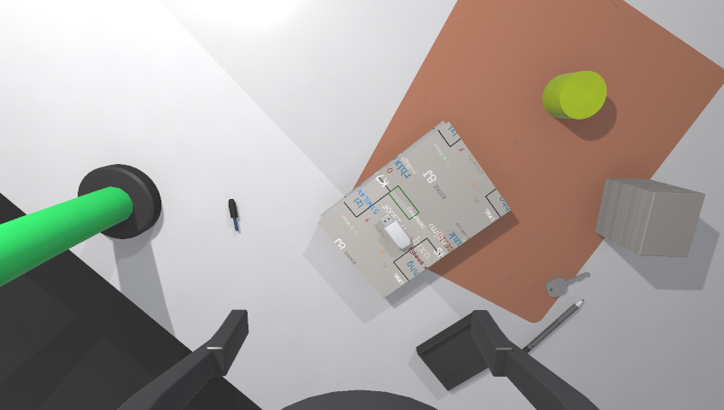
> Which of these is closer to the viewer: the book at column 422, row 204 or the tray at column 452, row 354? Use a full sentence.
Between the tray at column 452, row 354 and the book at column 422, row 204, the nearer to the camera turns out to be the book.
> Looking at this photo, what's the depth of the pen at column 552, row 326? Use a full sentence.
The depth of the pen at column 552, row 326 is 491 mm.
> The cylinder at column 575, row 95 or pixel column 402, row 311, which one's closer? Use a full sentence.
Between pixel column 402, row 311 and the cylinder at column 575, row 95, the one closer to the camera is the cylinder at column 575, row 95.
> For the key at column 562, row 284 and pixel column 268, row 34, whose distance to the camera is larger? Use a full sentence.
Seen from the camera, of the key at column 562, row 284 and pixel column 268, row 34 the further one is the key at column 562, row 284.
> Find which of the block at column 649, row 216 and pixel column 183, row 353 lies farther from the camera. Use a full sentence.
Of the block at column 649, row 216 and pixel column 183, row 353, the more remote from the camera is pixel column 183, row 353.
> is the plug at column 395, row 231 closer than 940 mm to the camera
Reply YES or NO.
YES.
